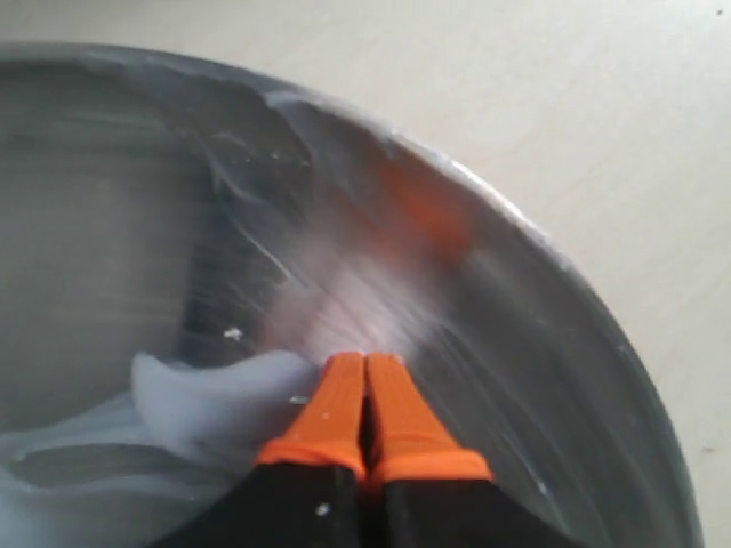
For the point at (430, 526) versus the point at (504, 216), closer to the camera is the point at (430, 526).
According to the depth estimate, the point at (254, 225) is 11.5 centimetres from the camera.
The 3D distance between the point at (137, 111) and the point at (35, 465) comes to 7.1 centimetres.
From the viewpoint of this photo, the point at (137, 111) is 10.8 centimetres away.
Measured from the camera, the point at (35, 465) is 11.1 centimetres away.
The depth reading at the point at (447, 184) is 12.2 centimetres.
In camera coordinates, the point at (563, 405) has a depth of 13.0 centimetres.
